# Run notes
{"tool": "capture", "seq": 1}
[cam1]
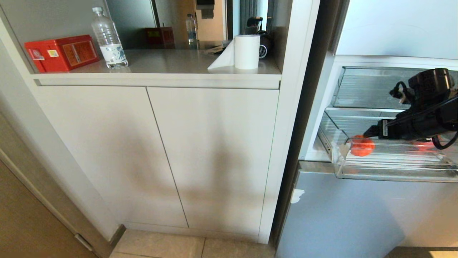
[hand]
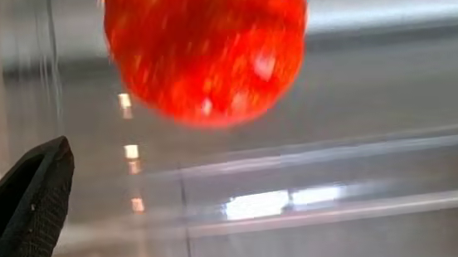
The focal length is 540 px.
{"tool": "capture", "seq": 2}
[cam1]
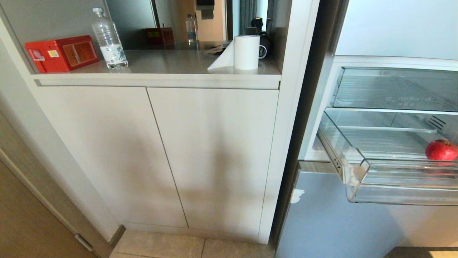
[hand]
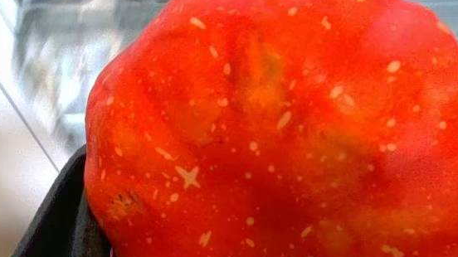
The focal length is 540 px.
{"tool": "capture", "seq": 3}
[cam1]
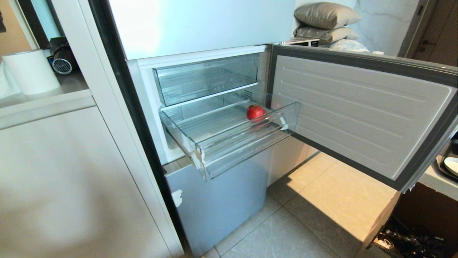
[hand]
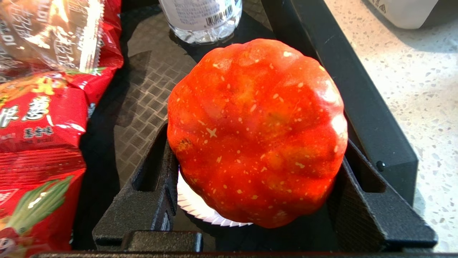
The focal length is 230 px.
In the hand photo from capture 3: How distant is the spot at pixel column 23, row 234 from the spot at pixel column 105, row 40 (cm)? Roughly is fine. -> 16 centimetres
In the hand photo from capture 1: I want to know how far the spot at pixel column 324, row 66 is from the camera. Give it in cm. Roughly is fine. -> 32 centimetres
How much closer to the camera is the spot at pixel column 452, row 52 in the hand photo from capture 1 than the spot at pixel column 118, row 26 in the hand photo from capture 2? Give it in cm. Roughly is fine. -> 19 centimetres
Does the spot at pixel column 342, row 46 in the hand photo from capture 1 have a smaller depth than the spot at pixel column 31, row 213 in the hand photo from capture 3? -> No
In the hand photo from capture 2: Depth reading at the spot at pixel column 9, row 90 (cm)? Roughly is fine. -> 67 centimetres
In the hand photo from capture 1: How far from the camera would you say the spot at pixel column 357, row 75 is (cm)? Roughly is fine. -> 32 centimetres
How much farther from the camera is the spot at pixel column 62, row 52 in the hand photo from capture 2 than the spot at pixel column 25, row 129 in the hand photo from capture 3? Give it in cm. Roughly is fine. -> 35 centimetres
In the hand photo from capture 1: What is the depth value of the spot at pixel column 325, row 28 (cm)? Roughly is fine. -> 32 centimetres
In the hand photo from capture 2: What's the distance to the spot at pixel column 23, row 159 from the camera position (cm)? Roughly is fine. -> 83 centimetres
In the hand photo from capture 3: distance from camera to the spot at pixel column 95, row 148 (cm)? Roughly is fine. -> 19 centimetres
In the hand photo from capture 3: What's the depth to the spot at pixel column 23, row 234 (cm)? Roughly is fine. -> 13 centimetres
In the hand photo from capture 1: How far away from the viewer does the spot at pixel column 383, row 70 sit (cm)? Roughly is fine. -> 32 centimetres
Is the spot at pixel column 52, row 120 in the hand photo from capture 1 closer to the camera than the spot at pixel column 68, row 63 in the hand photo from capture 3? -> No
